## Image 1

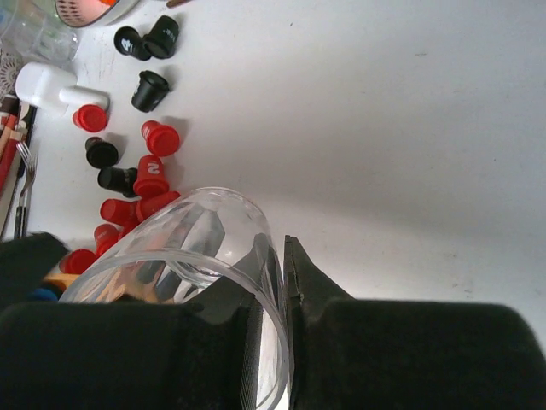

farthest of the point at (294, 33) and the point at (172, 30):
the point at (172, 30)
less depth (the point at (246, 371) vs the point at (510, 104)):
the point at (246, 371)
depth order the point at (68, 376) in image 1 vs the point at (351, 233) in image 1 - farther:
the point at (351, 233) in image 1
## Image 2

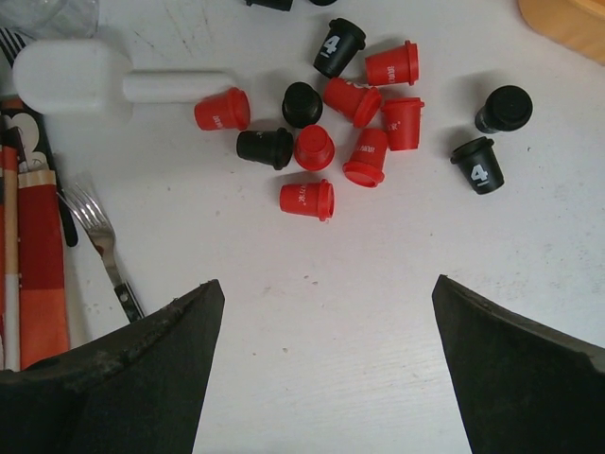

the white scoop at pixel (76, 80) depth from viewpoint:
30.4 centimetres
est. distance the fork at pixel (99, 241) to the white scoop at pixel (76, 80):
14.2 centimetres
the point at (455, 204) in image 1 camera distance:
24.2 centimetres
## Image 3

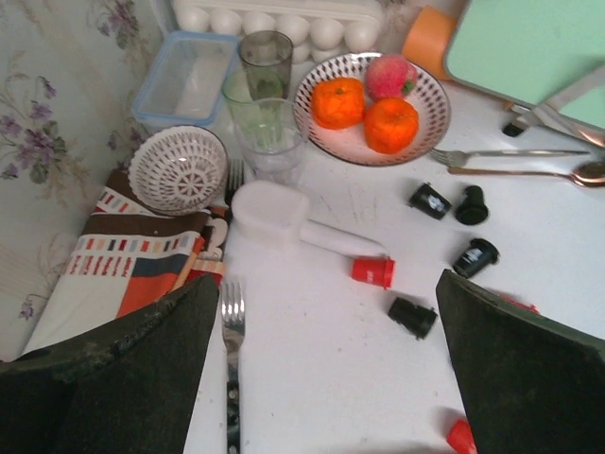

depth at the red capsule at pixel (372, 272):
39.0 centimetres
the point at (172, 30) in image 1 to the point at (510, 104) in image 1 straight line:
36.5 centimetres
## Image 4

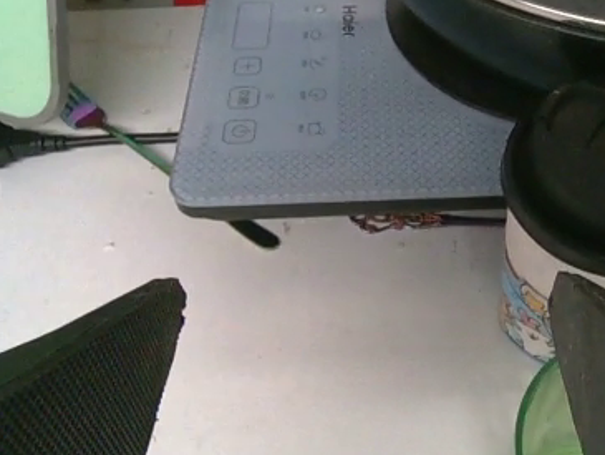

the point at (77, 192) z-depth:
40.3 centimetres
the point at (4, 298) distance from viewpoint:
36.4 centimetres
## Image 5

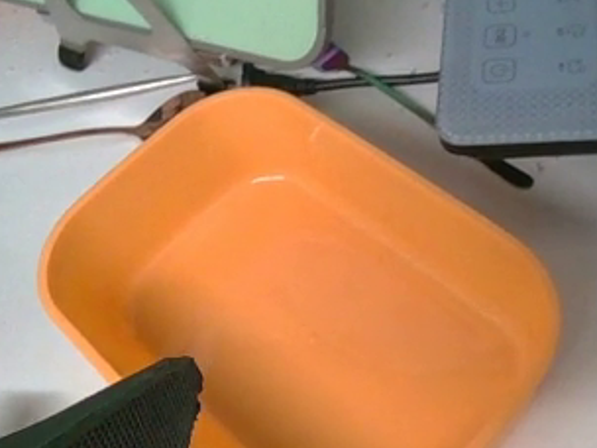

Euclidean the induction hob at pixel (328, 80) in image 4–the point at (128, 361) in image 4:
27.1 centimetres
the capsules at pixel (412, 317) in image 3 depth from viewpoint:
36.5 centimetres
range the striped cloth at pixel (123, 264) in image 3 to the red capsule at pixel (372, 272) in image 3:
27.2 centimetres
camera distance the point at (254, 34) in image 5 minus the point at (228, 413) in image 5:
6.5 centimetres
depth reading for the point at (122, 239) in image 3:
42.4 centimetres
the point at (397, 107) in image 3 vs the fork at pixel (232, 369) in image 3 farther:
the point at (397, 107) in image 3
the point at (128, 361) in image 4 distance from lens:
12.4 centimetres
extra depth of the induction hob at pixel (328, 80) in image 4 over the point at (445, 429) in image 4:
7.4 centimetres
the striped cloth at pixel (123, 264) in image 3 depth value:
40.6 centimetres
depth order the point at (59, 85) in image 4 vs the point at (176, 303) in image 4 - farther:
the point at (59, 85) in image 4
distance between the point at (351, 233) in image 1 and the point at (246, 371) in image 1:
20.9 centimetres
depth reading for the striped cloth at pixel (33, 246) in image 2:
32.6 centimetres
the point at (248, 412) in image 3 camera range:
35.4 centimetres
